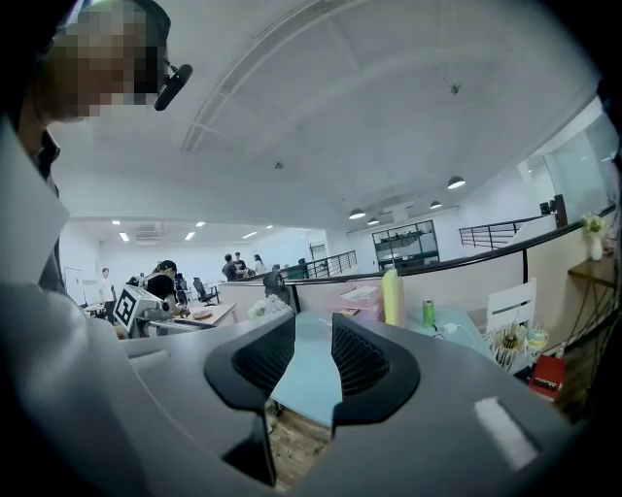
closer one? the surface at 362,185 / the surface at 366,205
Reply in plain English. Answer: Pretty sure it's the surface at 362,185.
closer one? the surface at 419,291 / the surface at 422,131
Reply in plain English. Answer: Pretty sure it's the surface at 419,291.
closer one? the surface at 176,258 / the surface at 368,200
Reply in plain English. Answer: Pretty sure it's the surface at 176,258.
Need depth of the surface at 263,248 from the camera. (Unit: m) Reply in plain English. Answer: Maybe 5.41 m.
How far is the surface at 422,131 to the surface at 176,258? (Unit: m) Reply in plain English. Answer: It comes to 7.99 m.
